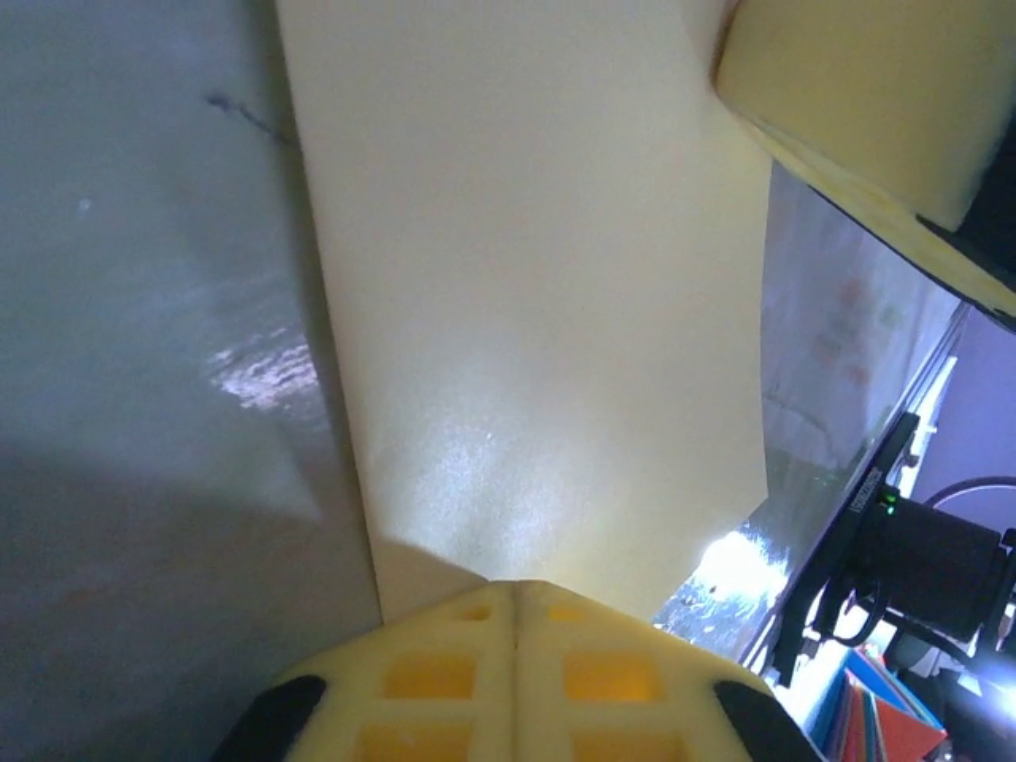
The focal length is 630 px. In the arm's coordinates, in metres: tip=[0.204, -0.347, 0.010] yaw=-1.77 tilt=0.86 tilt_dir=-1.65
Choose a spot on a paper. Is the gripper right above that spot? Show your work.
Paper: at (537, 186)
Going straight down, the gripper lands at: (515, 575)
Offset right in the picture ≈ 0.001 m
Offset up in the picture ≈ 0.057 m
Picture right, in the arm's axes = (cos(yaw), sin(yaw)) = (cos(-1.77), sin(-1.77)) = (-0.198, -0.980)
Picture up, in the arm's axes = (-sin(yaw), cos(yaw)) = (0.980, -0.198)
Move = offset right × picture right + offset up × picture up = 0.001 × (-0.198, -0.980) + 0.057 × (0.980, -0.198) = (0.056, -0.012) m
Goal = tip + move = (0.204, -0.347) + (0.056, -0.012) = (0.260, -0.359) m
Length of the move = √(0.056² + (-0.012)²) = 0.057 m
Lined up (within 0.02 m)? 0.057 ≥ 0.02, so no
